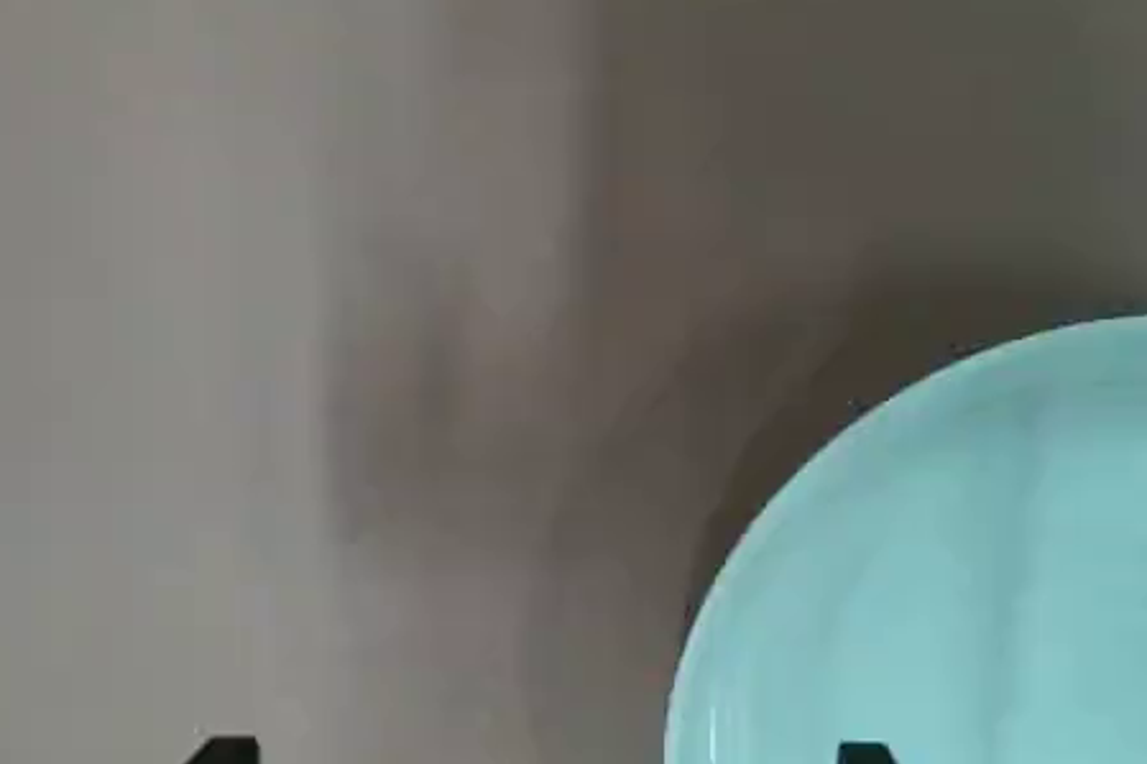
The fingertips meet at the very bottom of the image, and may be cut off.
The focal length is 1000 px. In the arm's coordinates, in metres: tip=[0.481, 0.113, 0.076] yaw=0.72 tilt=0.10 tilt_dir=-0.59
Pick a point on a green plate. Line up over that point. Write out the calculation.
Green plate: at (1076, 627)
Spot straight below the gripper: (569, 577)
Offset right in the picture ≈ 0.121 m
Offset up in the picture ≈ -0.013 m
Picture right, in the arm's axes = (cos(yaw), sin(yaw)) = (cos(0.72), sin(0.72)) = (0.752, 0.659)
Picture up, in the arm's axes = (-sin(yaw), cos(yaw)) = (-0.659, 0.752)
Move = offset right × picture right + offset up × picture up = 0.121 × (0.752, 0.659) + (-0.013) × (-0.659, 0.752) = (0.100, 0.070) m
New position = tip + move = (0.481, 0.113) + (0.100, 0.070) = (0.581, 0.183) m
Distance to move = √(0.100² + 0.070²) = 0.122 m
Lined up before moving (within 0.02 m)? 0.122 ≥ 0.02, so no
